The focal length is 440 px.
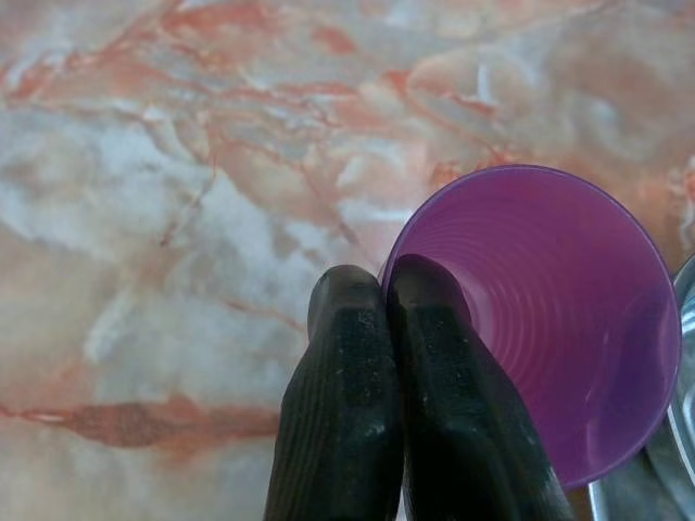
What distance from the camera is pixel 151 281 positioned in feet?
0.616

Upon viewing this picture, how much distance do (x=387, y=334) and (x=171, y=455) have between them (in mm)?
131

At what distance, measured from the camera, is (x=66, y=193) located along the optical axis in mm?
199

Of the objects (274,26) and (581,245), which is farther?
(274,26)

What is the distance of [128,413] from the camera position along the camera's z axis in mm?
167

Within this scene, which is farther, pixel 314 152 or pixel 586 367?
pixel 314 152

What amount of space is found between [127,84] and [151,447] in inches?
7.07

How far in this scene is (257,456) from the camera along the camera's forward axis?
0.165 meters

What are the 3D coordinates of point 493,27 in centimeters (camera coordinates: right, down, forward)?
(9.4, -15.2, 28.2)

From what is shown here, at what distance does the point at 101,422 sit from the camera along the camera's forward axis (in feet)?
0.539

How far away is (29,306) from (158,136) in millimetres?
96

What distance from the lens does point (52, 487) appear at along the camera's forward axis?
0.154 meters

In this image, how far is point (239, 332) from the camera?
0.183 m

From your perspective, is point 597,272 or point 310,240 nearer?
point 597,272

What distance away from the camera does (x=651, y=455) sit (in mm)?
167

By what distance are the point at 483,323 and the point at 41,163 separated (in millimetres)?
209

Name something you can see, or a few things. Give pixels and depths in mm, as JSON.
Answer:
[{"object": "purple cup", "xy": [554, 326], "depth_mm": 142}]

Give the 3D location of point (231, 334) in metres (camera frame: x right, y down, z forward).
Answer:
(-0.048, 0.030, 0.183)
